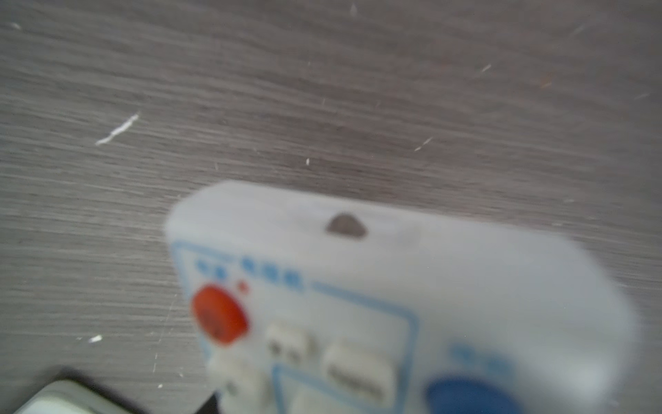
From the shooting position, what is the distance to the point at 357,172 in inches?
4.63

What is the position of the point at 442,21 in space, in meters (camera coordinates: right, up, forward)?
(0.045, 0.071, 0.100)

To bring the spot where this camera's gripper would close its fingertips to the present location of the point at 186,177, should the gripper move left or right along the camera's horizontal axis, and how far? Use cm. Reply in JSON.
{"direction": "left", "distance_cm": 7.2}

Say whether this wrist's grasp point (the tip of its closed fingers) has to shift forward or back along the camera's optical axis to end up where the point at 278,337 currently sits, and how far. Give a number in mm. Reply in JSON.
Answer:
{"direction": "back", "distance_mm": 39}

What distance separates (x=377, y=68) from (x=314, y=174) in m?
0.05

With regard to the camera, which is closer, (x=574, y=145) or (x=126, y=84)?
(x=126, y=84)

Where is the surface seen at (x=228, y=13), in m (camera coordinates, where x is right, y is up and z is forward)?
(-0.044, 0.069, 0.092)

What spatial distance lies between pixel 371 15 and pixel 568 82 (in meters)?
0.10

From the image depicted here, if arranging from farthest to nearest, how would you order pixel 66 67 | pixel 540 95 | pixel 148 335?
pixel 148 335, pixel 540 95, pixel 66 67

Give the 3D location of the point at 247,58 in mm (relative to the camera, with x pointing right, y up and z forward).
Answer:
(-39, 55, 98)

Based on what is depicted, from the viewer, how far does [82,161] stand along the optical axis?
104 millimetres

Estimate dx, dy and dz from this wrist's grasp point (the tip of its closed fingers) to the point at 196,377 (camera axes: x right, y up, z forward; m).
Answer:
(-0.091, -0.058, 0.055)

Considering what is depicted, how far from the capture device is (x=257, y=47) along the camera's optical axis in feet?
0.32

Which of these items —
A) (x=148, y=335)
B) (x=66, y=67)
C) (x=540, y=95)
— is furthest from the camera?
(x=148, y=335)

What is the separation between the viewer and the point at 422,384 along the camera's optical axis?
0.163ft

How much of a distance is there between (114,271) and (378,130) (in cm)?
15.2

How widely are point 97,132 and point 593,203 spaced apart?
0.26 meters

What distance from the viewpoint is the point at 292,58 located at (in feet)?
0.33

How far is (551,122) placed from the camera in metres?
0.12

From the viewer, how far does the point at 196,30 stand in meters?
0.09

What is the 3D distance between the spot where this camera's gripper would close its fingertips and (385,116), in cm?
9.1

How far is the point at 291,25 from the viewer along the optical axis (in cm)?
9.5

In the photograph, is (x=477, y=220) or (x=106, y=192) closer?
(x=106, y=192)

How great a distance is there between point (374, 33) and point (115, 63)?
10.7 cm

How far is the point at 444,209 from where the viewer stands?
129mm

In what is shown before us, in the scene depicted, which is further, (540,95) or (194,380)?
(194,380)

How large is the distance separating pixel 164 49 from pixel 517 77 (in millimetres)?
157
